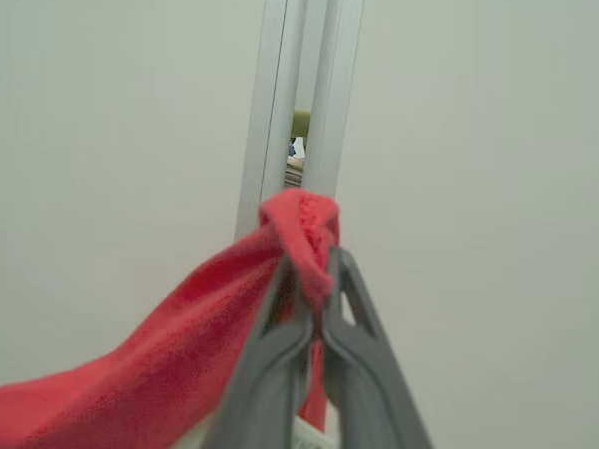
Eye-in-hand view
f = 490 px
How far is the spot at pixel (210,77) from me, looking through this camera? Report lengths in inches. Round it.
about 18 in
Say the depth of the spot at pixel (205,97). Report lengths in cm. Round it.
about 46 cm
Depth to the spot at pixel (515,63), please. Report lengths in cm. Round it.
about 43 cm
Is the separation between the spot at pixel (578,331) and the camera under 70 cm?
yes
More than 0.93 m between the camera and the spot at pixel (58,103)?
no
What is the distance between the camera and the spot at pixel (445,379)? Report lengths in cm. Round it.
about 43 cm
